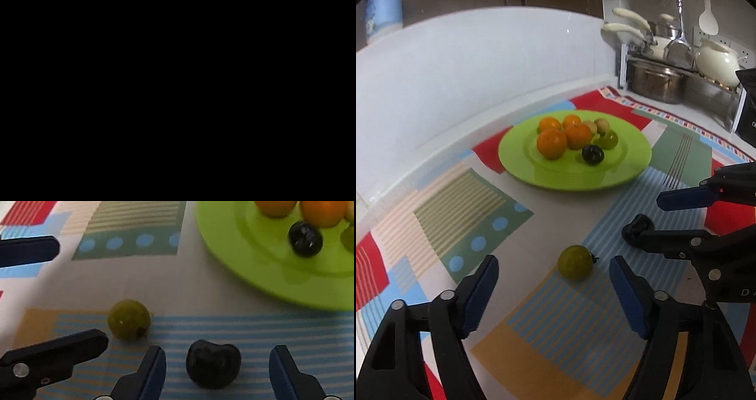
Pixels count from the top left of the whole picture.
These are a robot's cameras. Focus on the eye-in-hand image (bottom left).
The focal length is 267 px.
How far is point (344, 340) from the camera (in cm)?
16.0
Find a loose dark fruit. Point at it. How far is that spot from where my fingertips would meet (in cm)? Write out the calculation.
Where the fingertips would meet: at (219, 353), depth ≈ 12.9 cm
Loose dark fruit: at (214, 363), depth ≈ 13.5 cm
Forward = object depth - fingertip depth = 13.5 - 12.9 = 0.6 cm
Right of the fingertips ≈ -0.3 cm
Down from the fingertips ≈ 0.7 cm
Straight-line distance = √(forward² + right² + down²) = √(0.6² + (-0.3)² + 0.7²) = 1.0 cm
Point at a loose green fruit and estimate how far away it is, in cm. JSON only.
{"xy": [129, 320], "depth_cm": 15.7}
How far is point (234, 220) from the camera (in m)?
0.223
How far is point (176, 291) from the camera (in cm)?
19.5
